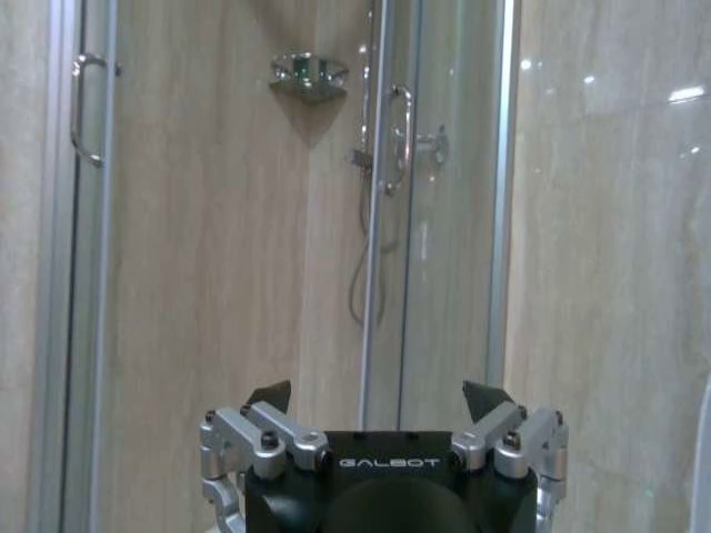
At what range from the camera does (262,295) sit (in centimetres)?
141.0

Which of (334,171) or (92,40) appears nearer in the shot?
(92,40)

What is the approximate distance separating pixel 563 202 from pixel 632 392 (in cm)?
33.9

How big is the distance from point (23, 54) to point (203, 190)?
0.499m

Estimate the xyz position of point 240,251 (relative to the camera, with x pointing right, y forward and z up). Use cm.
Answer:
(-44.2, 134.7, 5.7)

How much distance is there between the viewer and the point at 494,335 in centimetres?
94.8

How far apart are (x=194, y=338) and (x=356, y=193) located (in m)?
0.683

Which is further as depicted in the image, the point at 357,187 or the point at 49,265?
the point at 357,187

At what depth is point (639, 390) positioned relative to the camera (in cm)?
73.6

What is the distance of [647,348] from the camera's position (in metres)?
0.731

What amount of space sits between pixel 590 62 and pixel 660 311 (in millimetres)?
436

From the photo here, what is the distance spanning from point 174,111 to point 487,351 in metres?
1.115

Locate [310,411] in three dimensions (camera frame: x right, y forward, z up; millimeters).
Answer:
(-188, 1401, -406)

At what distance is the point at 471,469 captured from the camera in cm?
12.7

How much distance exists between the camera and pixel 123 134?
1071 millimetres

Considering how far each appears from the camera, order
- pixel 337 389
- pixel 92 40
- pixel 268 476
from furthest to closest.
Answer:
pixel 337 389
pixel 92 40
pixel 268 476

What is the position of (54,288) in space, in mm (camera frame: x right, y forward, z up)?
(-775, 917, -32)

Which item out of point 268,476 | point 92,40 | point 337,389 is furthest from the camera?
point 337,389

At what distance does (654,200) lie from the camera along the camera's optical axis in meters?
0.733

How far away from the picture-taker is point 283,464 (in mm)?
128

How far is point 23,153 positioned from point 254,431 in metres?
1.173

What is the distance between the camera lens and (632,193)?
75.9 cm
